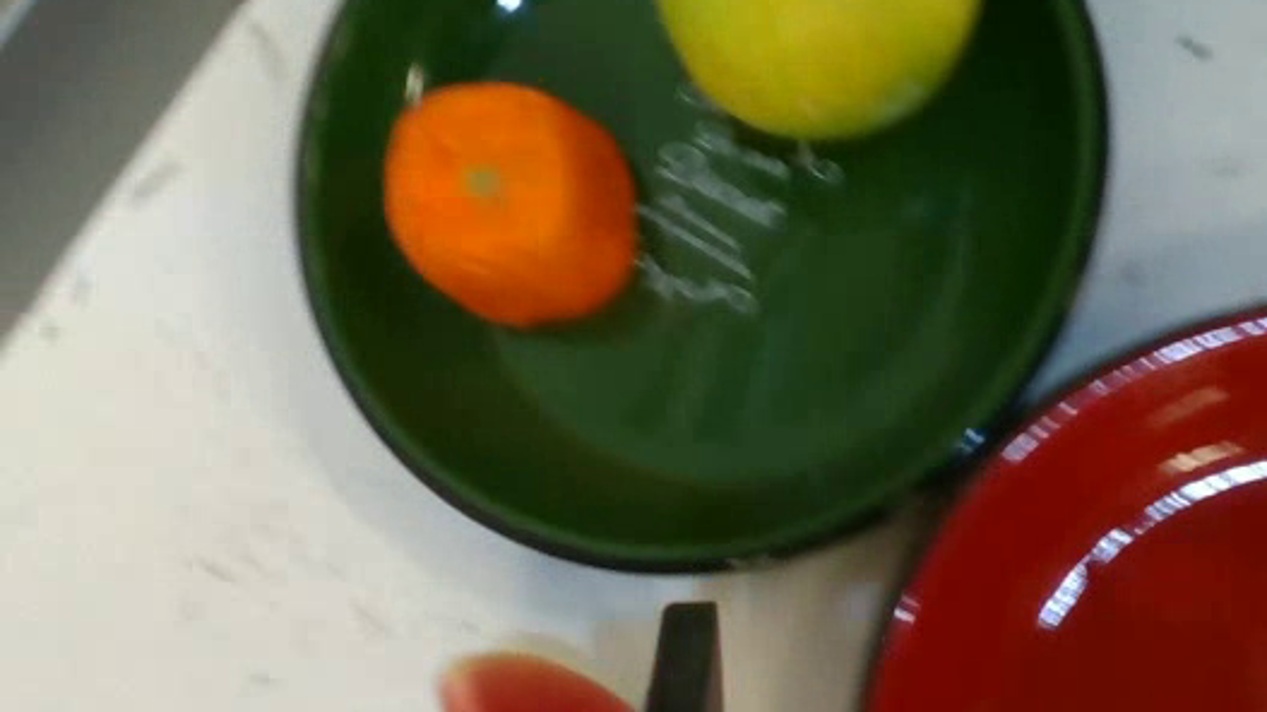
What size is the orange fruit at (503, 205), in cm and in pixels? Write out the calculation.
Actual size ≈ 6.6 cm
Edge pixels: (385, 205), (633, 205)
Apparent size = 633 - 385 = 248 px
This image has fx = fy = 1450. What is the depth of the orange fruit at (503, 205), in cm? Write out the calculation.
Distance = focal length * actual size / apparent size = 1450 * 6.6 / 248 = 38.6 cm
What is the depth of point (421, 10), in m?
0.42
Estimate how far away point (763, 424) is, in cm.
39.8
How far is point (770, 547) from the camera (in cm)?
36.3
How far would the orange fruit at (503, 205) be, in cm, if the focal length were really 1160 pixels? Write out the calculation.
Distance = focal length * actual size / apparent size = 1160 * 6.6 / 248 = 30.9 cm
